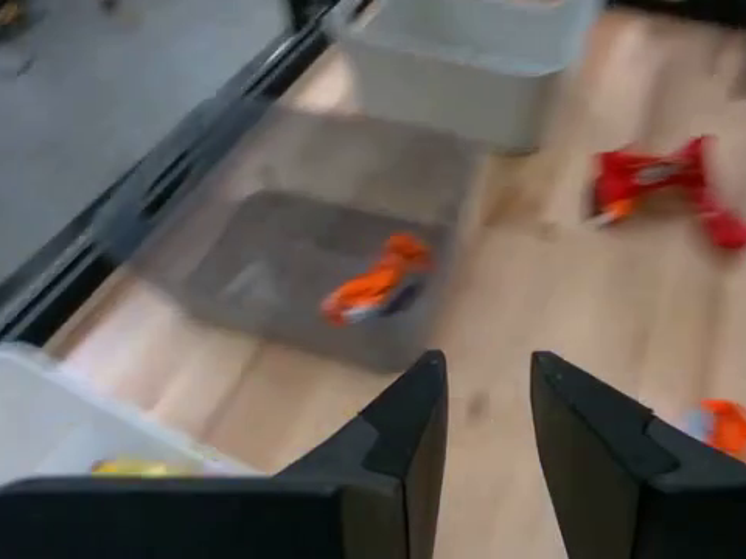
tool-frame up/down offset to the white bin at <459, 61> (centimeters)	8 up
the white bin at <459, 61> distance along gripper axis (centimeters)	29
